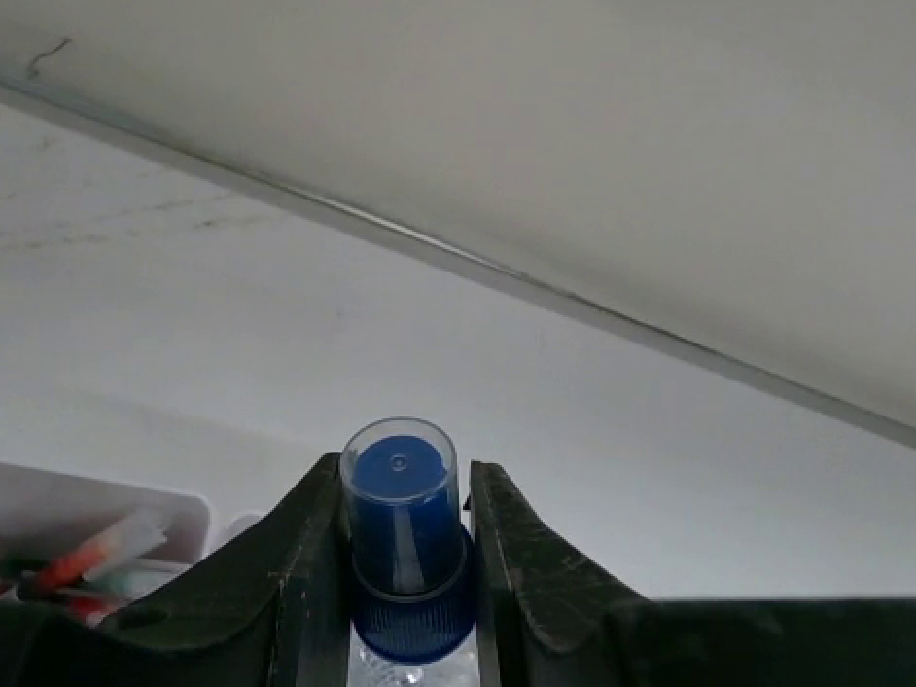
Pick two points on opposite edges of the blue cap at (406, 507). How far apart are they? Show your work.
Physical size ≈ 4.0 cm
Edge pixels: (398, 418), (420, 662)
Apparent size = √((420 - 398)² + (662 - 418)²) = 245 px
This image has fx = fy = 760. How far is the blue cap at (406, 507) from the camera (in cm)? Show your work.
Distance = focal length · physical size / apparent size = 760 · 4.0 / 245 = 12.4 cm
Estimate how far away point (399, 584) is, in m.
0.118
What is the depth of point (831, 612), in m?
0.034
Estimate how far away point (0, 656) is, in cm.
3.5
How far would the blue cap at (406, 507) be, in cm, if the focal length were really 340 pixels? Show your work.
Distance = focal length · physical size / apparent size = 340 · 4.0 / 245 = 5.6 cm
